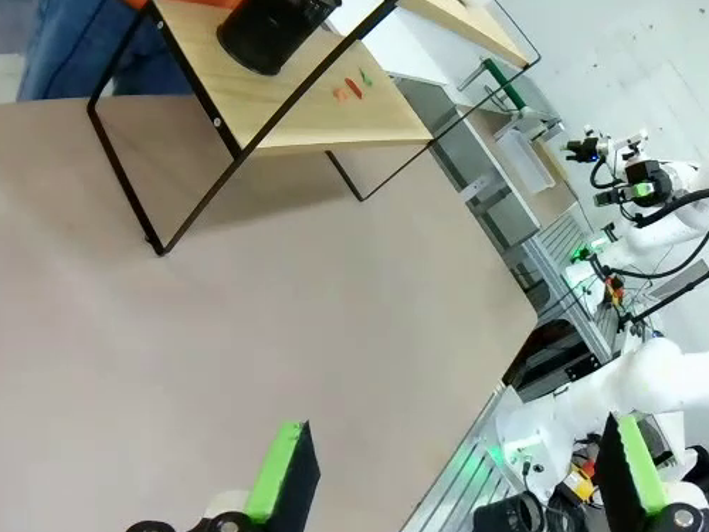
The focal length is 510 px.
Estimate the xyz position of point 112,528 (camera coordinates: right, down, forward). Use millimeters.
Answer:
(-186, 194, 324)

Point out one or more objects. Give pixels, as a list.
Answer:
- shelf [321, 98]

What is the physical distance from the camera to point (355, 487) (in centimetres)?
50.9

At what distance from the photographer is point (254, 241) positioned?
604 millimetres

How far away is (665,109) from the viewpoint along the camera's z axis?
9.856 ft

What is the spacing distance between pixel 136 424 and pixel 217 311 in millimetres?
157

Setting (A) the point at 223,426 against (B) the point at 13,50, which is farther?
(B) the point at 13,50

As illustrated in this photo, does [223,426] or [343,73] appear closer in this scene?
[223,426]

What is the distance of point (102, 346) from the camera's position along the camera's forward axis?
40.2 cm

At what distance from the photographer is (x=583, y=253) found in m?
2.23

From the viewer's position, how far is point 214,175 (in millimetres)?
616

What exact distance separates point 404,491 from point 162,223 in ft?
1.32

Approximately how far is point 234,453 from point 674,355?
75.7cm

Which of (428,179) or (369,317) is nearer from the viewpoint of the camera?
(369,317)

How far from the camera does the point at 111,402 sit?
0.38 meters

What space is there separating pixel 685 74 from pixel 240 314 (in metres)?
3.60

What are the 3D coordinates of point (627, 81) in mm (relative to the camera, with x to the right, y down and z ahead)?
(1886, -1320, 3098)

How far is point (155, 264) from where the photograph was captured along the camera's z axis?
19.13 inches
